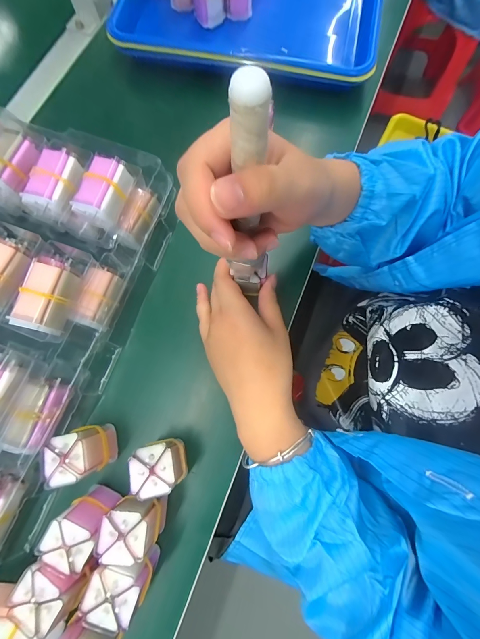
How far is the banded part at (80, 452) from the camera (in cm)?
24.0
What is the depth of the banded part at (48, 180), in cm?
26.8
